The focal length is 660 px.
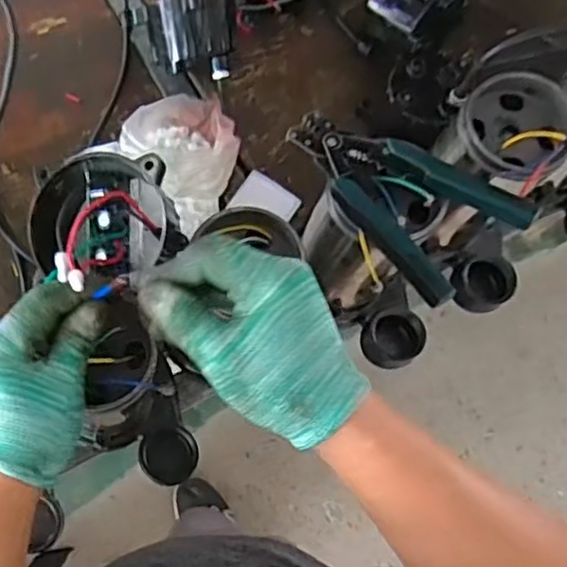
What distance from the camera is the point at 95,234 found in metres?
0.45

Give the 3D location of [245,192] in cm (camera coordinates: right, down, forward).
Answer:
(-4.6, -9.3, 72.1)

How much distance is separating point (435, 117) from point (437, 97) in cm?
1.9

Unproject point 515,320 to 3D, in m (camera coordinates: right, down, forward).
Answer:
(0.479, 0.092, 1.581)

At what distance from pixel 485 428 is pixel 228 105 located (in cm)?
105.5

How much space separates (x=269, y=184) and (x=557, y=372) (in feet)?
3.60

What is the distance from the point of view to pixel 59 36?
723 mm

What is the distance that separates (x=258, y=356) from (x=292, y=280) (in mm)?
44

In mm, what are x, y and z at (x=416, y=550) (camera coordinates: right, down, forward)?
(71, 150, 380)

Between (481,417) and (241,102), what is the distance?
1032 millimetres

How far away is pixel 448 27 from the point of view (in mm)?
790

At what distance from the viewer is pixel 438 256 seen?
711 mm

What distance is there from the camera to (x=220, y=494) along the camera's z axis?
134.7 cm

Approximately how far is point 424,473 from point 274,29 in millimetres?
573

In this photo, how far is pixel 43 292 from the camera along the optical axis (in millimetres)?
380

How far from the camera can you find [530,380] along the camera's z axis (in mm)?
1576

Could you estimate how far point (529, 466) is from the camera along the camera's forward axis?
5.061ft

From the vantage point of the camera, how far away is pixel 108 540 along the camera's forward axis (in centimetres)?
124.7
